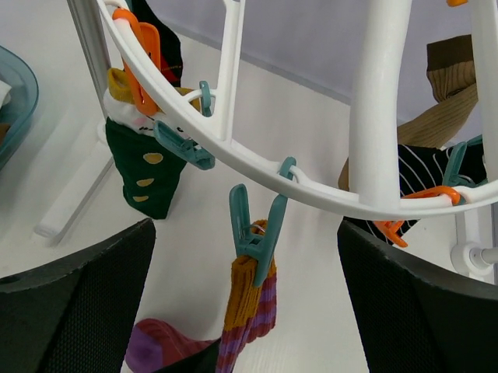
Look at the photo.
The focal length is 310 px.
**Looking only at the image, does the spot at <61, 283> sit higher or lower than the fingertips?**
lower

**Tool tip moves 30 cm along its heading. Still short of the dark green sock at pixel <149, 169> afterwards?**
no

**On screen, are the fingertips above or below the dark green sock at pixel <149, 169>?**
below

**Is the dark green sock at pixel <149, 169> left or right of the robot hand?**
left

